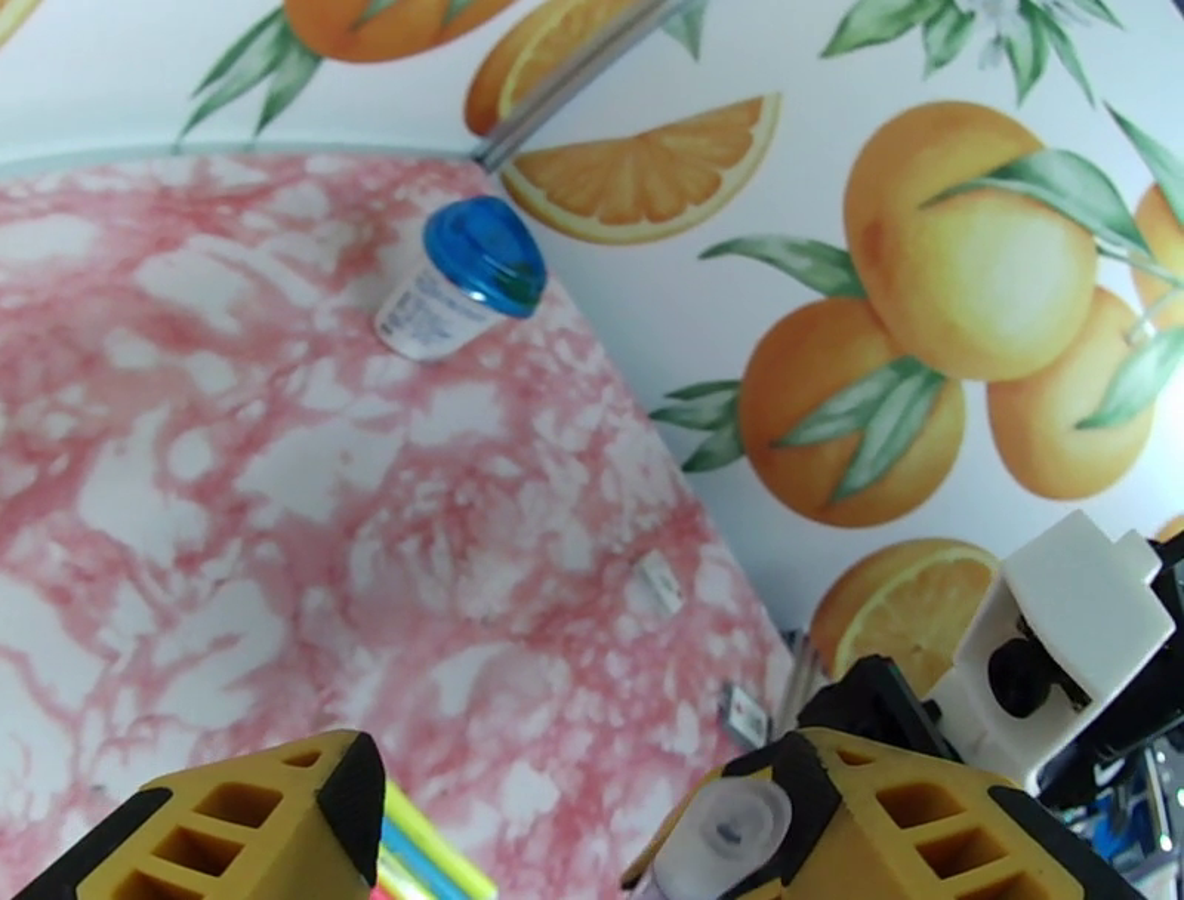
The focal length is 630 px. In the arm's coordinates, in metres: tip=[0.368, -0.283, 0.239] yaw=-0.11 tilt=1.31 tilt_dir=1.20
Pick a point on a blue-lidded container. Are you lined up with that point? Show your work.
Blue-lidded container: at (478, 276)
Spot straight below the gripper: (228, 807)
Gap right in the picture ≈ 0.030 m
Gap up in the picture ≈ 0.309 m
Picture right, in the arm's axes = (cos(yaw), sin(yaw)) = (cos(-0.11), sin(-0.11)) = (0.994, -0.110)
Picture up, in the arm's axes = (-sin(yaw), cos(yaw)) = (0.110, 0.994)
Move = gap right × picture right + gap up × picture up = 0.030 × (0.994, -0.110) + 0.309 × (0.110, 0.994) = (0.064, 0.304) m
New position = tip + move = (0.368, -0.283) + (0.064, 0.304) = (0.432, 0.021) m
Distance to move = √(0.064² + 0.304²) = 0.311 m
Lined up (within 0.02 m)? 0.311 ≥ 0.02, so no
